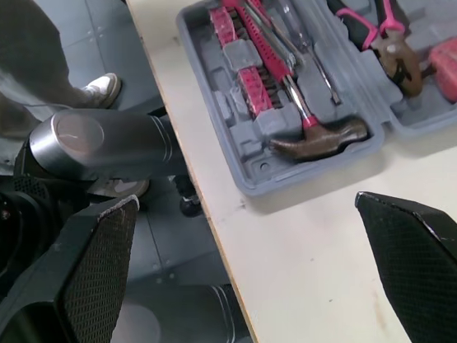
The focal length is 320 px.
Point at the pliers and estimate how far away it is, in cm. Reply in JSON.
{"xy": [385, 38], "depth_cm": 26.9}
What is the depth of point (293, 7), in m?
0.29
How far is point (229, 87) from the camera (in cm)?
28.6
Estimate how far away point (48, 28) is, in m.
0.81
